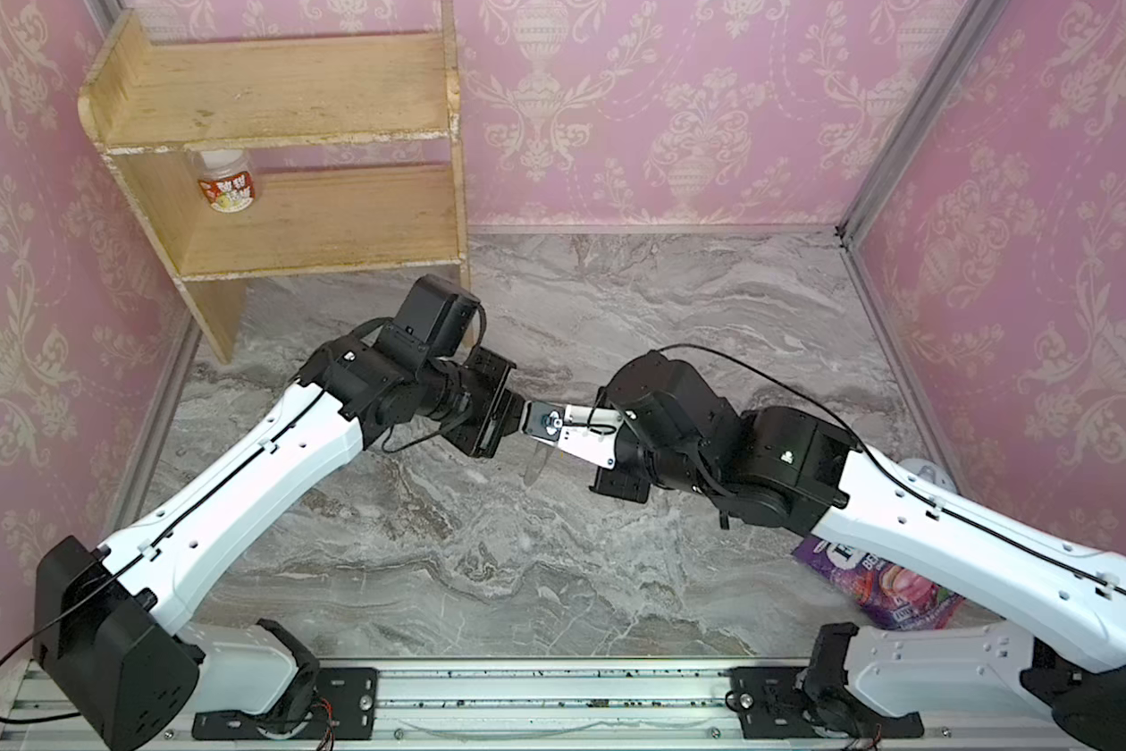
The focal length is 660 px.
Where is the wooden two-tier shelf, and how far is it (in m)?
(300, 156), 1.157 m
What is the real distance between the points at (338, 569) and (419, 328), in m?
0.44
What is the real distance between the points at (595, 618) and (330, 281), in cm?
68.8
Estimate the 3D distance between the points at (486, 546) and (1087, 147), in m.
0.88
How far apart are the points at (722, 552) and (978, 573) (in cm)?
45.6
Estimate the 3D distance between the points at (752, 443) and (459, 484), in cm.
51.4
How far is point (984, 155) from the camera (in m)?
0.95
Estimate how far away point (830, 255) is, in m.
1.20
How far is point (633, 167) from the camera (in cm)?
116.9
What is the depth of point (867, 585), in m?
0.81
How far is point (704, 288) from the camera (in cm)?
115.1
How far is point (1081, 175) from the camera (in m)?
0.79
